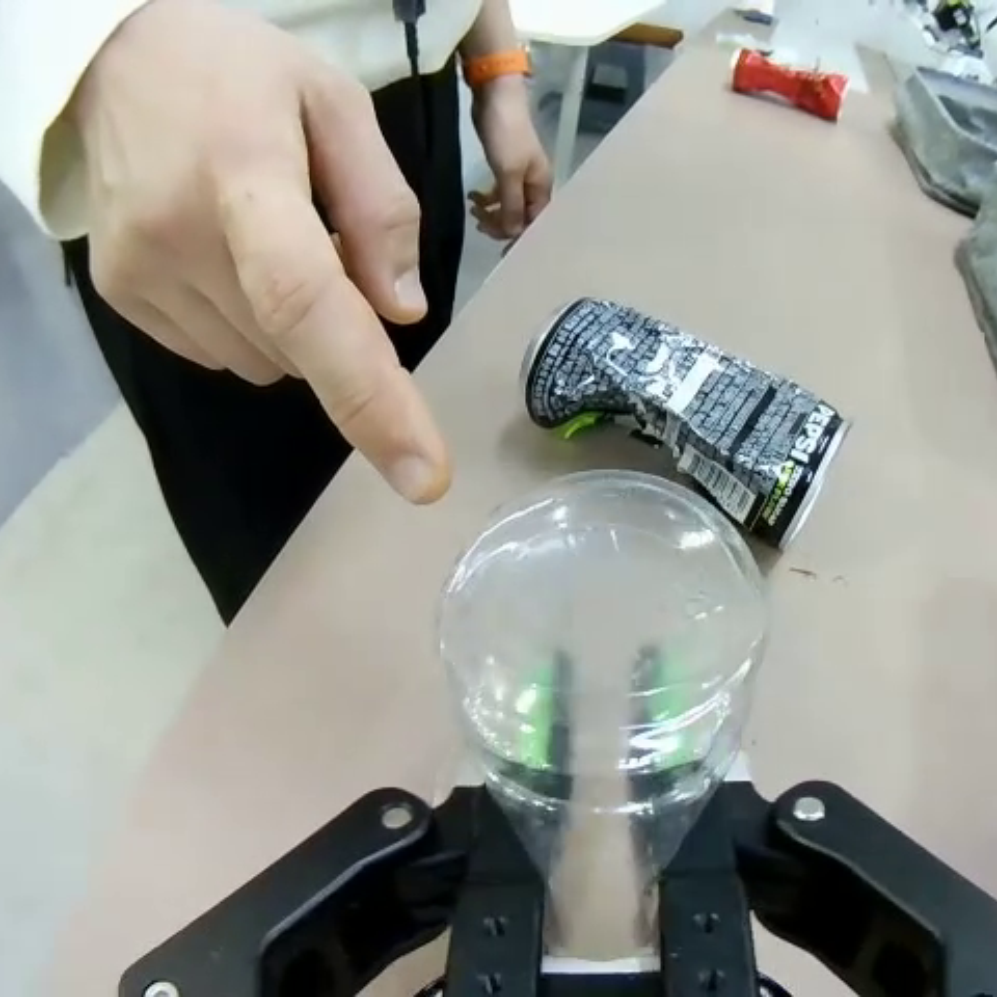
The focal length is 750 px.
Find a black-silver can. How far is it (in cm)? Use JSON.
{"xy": [688, 403], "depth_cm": 24.6}
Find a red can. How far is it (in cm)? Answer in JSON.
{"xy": [788, 84], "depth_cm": 68.0}
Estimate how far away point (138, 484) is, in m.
1.365
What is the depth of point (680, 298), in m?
0.375
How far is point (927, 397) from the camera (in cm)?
34.7
